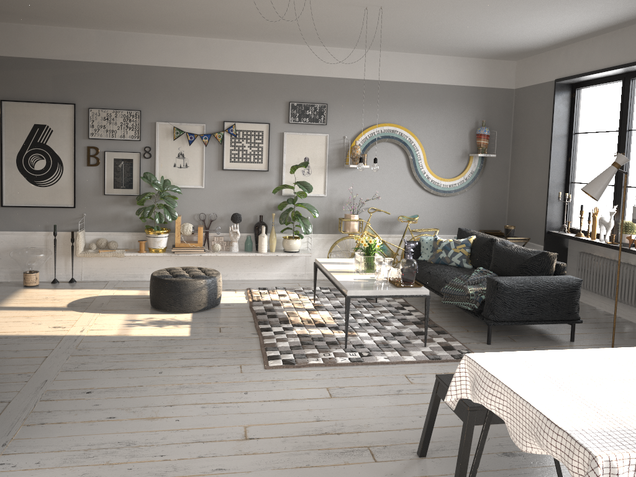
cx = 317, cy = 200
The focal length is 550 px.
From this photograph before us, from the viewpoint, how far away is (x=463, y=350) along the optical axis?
460 centimetres

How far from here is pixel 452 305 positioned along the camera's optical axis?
20.0 feet

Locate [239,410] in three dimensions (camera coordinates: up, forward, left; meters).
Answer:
(-1.30, 3.41, 0.49)

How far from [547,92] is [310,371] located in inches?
187

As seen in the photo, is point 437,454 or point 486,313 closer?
point 437,454

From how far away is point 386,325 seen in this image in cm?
524

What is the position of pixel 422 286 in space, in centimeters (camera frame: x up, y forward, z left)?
(-72, 468, -89)

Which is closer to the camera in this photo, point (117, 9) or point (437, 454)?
point (437, 454)

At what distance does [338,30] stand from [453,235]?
127 inches

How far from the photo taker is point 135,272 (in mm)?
6782

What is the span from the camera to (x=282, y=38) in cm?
662

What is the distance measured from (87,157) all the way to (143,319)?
240cm

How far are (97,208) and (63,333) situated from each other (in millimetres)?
2230

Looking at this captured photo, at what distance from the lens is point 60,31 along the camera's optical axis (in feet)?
21.0

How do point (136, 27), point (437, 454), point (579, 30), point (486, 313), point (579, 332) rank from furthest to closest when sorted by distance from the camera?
1. point (136, 27)
2. point (579, 30)
3. point (579, 332)
4. point (486, 313)
5. point (437, 454)

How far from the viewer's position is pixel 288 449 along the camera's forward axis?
2971 mm

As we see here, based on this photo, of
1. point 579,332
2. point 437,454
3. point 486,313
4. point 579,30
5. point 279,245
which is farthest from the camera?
point 279,245

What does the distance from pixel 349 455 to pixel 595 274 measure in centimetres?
439

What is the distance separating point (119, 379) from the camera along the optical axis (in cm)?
380

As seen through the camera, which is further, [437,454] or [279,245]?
[279,245]

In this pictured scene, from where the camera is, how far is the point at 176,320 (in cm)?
519

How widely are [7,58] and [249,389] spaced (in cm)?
498

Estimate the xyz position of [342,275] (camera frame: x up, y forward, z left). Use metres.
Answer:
(-0.69, 5.07, -0.23)
